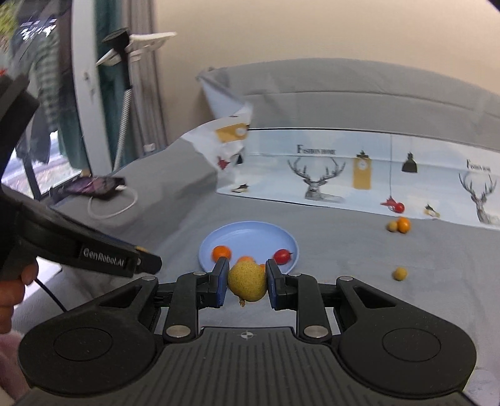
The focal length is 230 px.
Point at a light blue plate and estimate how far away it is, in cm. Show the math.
Location: (257, 240)
Endpoints: (200, 245), (298, 247)
Span in the image = sqrt((298 - 200)^2 + (247 - 245)^2) = 98 px
True span ≈ 19.7 cm
Distance = focal length * true span / span in the image = 230 * 19.7 / 98 = 46.2 cm
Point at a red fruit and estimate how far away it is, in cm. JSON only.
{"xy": [283, 255], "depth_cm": 43.3}
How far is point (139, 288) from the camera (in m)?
0.08
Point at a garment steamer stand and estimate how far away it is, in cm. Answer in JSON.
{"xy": [127, 48], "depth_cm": 62.2}
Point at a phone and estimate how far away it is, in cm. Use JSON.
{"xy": [96, 186], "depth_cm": 40.4}
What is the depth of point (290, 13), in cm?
65.8
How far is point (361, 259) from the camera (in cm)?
42.8
